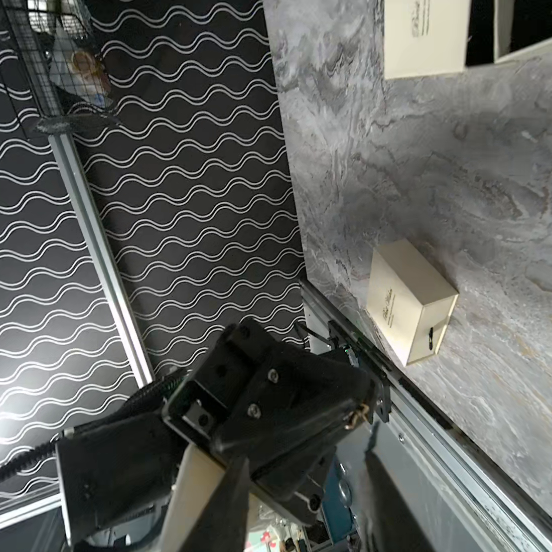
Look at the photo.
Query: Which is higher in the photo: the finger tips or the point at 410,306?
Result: The point at 410,306.
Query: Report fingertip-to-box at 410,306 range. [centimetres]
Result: 21.1 cm.
